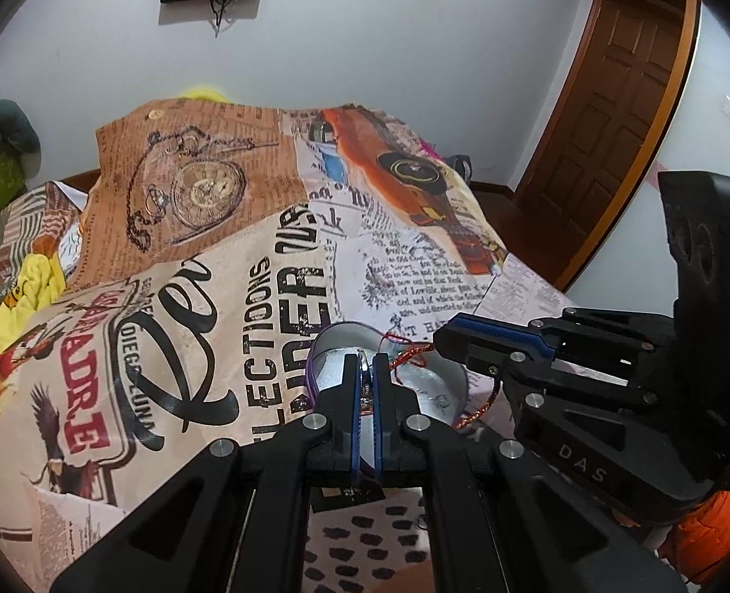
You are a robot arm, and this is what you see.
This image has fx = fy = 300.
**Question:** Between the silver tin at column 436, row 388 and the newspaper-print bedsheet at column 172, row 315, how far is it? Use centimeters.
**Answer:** 20.7 cm

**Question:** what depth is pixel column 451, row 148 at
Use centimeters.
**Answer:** 162.5 cm

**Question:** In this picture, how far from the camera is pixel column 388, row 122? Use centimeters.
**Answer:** 65.6 cm

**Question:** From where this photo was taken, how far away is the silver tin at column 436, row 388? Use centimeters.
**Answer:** 18.2 cm

